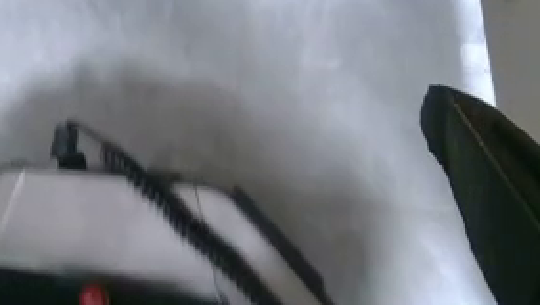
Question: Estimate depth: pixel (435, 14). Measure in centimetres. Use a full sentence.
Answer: The estimated depth of pixel (435, 14) from the camera is 80.1 cm.

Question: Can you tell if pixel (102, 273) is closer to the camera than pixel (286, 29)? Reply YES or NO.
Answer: YES

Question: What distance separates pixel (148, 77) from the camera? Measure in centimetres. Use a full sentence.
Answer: Pixel (148, 77) lies at roughly 83.3 cm from the camera.

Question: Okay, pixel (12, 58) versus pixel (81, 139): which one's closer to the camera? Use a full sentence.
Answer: Between pixel (12, 58) and pixel (81, 139), the one closer to the camera is pixel (81, 139).

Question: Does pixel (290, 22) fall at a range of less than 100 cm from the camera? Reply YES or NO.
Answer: YES

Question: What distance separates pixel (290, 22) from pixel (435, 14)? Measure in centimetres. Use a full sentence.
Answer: As the crow flies, pixel (290, 22) to pixel (435, 14) is 17.2 cm.

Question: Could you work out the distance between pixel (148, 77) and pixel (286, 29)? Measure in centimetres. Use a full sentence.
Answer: distance from pixel (148, 77) to pixel (286, 29) is roughly 19.2 cm

